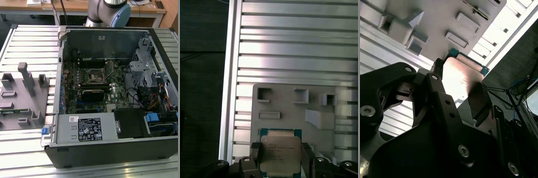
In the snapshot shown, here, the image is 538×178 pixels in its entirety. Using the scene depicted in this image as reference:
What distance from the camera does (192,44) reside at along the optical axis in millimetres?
1310

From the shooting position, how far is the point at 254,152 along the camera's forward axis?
0.132m

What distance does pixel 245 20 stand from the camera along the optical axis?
418 millimetres

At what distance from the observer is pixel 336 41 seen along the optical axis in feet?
1.317

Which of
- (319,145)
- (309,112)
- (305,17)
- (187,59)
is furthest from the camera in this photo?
(187,59)

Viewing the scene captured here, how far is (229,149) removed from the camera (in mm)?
389

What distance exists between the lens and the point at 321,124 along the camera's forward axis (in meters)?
0.243

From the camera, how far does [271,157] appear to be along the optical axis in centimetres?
15.1

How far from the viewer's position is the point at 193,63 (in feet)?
4.202

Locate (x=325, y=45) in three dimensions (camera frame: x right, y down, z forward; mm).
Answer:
(157, -120, 402)

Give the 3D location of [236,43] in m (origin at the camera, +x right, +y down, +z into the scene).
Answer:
(-0.090, -0.128, 0.413)

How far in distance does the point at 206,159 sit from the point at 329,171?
1.339 metres

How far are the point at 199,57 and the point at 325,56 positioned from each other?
117.7cm

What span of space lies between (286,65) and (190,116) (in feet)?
3.693

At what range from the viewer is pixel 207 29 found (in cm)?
131.5

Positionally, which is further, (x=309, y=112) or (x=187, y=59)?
(x=187, y=59)

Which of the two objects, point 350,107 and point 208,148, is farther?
point 208,148

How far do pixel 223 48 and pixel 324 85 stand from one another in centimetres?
110.3

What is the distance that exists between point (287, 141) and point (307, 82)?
268 millimetres

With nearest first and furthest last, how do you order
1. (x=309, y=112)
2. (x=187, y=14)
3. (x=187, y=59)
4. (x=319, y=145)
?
(x=309, y=112)
(x=319, y=145)
(x=187, y=59)
(x=187, y=14)

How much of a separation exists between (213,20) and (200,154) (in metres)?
1.161

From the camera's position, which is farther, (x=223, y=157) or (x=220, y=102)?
(x=220, y=102)

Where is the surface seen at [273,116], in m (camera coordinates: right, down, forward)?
(0.012, 0.069, 0.374)
